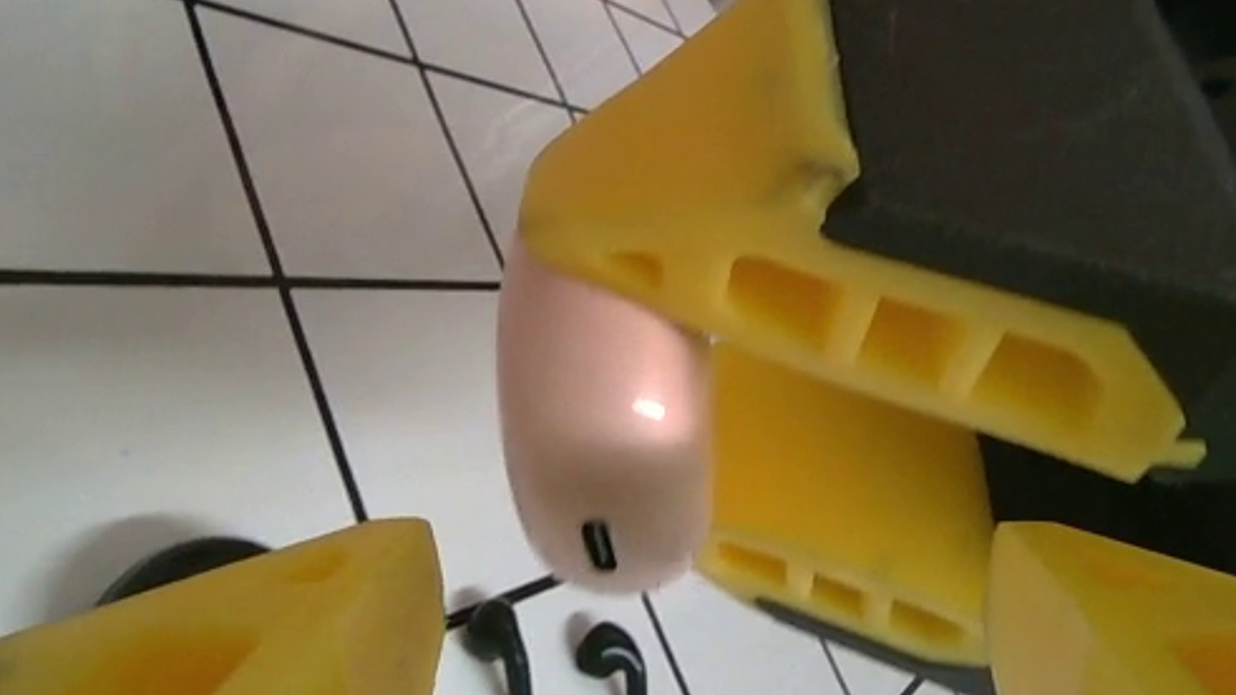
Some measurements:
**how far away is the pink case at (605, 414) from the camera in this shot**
0.097 m

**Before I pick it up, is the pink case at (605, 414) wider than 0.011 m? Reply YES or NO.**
YES

